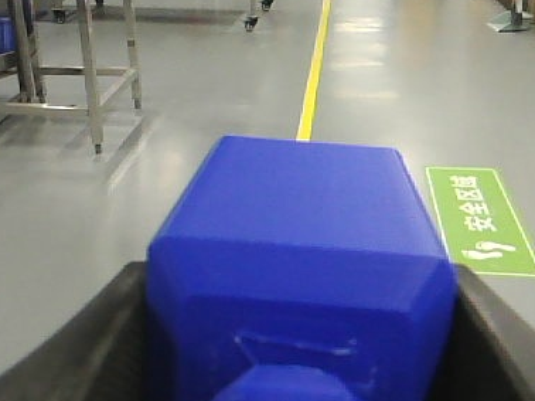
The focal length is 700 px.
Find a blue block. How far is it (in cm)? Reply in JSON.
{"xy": [297, 254], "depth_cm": 12.7}
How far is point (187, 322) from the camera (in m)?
0.127
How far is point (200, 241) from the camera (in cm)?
11.5
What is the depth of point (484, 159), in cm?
280.5
